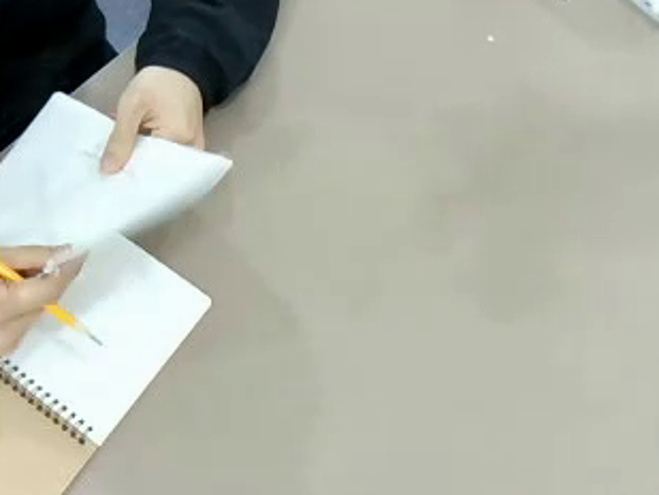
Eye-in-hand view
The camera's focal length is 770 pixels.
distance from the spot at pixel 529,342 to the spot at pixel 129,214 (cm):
32.7
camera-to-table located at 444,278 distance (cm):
61.1
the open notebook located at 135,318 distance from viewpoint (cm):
57.0
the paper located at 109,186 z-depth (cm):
56.4
